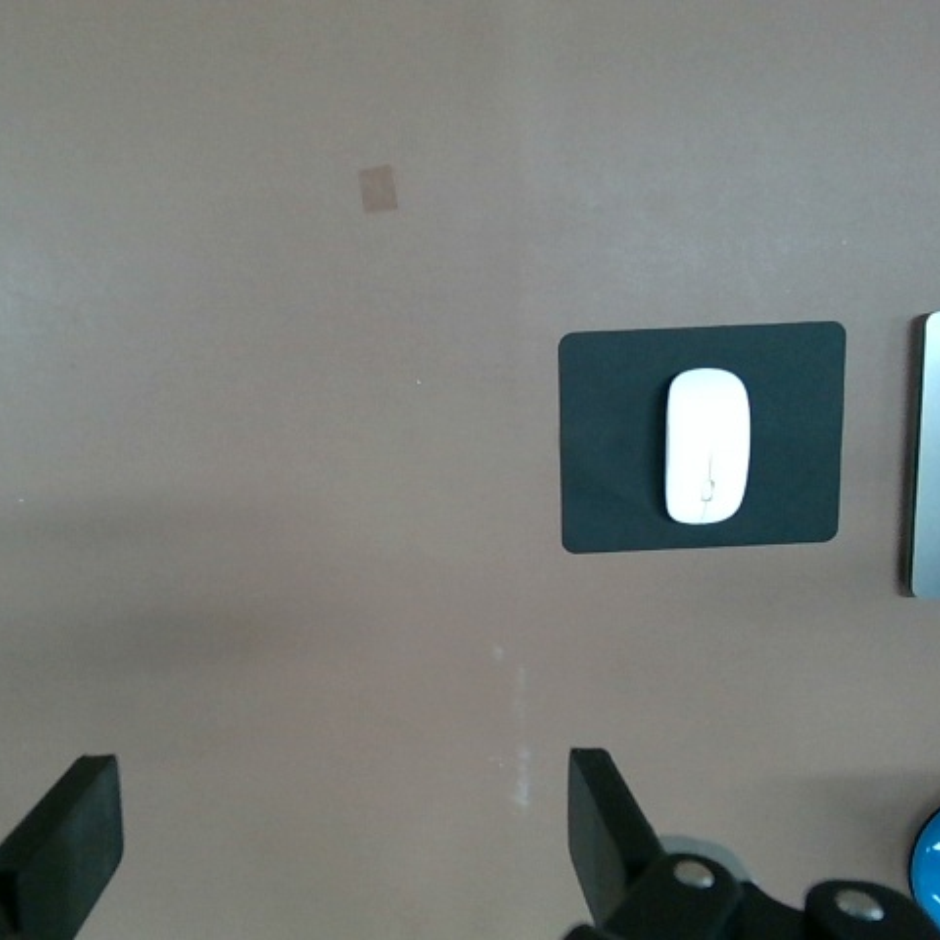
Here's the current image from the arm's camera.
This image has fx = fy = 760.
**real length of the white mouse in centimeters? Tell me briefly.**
About 11 cm.

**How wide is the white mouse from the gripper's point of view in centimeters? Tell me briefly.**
Probably around 6 cm.

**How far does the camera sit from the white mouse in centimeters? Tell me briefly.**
54 cm.

